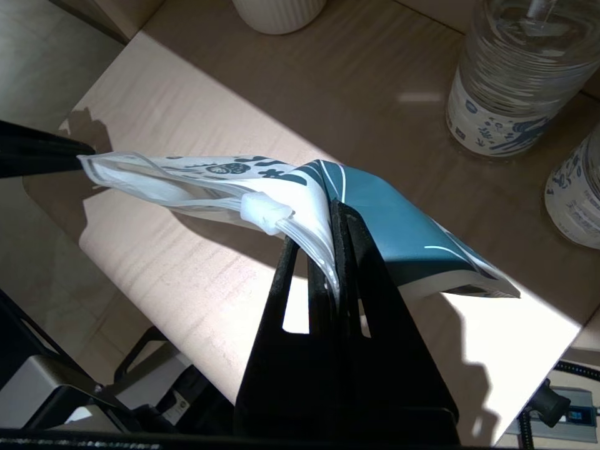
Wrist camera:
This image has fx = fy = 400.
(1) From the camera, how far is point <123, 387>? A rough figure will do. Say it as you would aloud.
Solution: Eight hundred forty-nine millimetres.
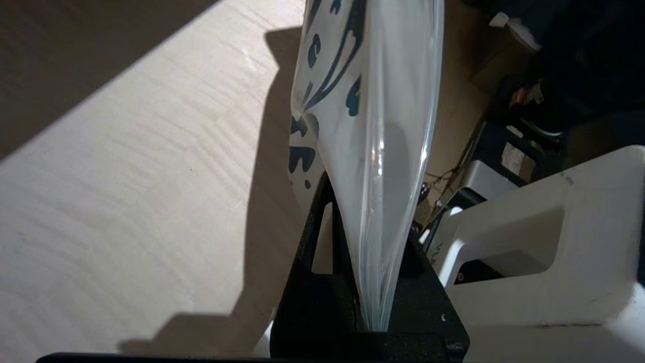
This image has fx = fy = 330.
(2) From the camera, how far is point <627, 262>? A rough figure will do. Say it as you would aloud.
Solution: One hundred eighty-two millimetres.
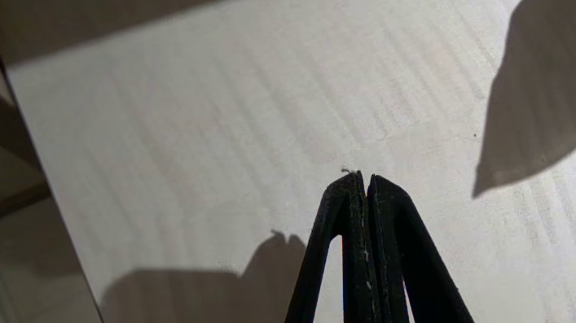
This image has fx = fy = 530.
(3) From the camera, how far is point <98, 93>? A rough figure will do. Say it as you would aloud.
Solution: Two hundred eight millimetres.
